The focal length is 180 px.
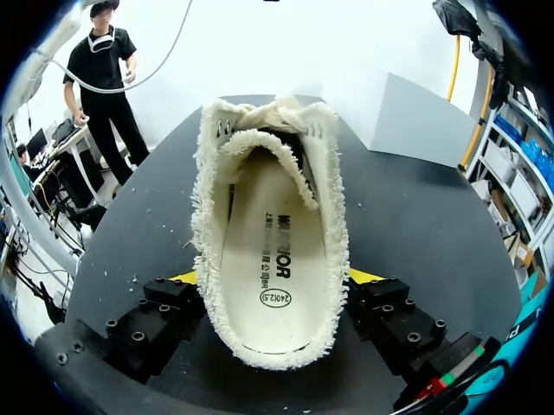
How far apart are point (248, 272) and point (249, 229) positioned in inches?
1.17

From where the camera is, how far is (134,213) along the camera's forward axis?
16.0cm

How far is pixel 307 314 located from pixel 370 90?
1.082 feet

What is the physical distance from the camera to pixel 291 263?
10.0 centimetres

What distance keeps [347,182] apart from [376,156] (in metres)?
0.10

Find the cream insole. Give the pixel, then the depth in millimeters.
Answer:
[273, 258], 103 millimeters

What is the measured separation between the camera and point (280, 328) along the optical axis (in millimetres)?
74

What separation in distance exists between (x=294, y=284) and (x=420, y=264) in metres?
0.13

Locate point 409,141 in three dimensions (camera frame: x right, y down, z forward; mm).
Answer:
(234, -114, 249)

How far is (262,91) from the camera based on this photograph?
1.17 metres

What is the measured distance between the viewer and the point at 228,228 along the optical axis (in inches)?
4.55

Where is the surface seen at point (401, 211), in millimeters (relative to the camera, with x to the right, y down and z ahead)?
(139, 7, 174)

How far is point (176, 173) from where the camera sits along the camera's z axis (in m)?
0.21

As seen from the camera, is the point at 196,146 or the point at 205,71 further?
the point at 205,71

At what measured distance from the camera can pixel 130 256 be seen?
124mm

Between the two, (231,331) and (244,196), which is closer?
(231,331)

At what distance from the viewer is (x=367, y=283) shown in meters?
0.08

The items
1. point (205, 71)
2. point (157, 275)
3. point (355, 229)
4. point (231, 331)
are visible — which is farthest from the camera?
point (205, 71)
